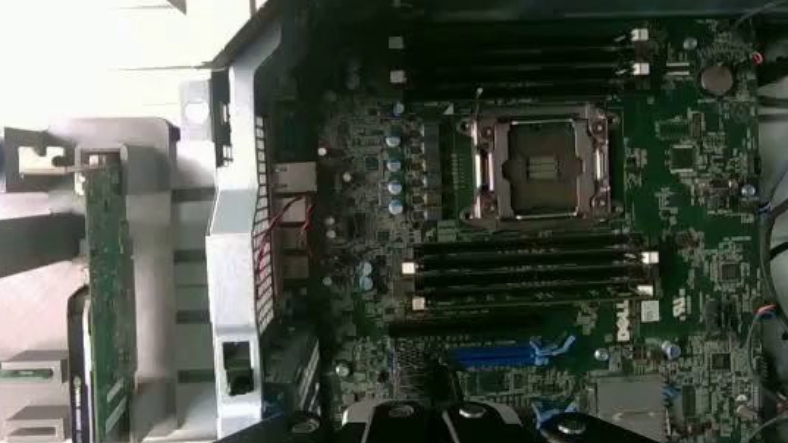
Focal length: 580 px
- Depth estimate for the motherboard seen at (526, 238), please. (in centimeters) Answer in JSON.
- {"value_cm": 36.0}
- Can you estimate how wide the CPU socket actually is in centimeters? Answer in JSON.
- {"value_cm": 8.3}
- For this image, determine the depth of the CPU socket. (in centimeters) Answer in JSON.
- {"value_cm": 35.9}
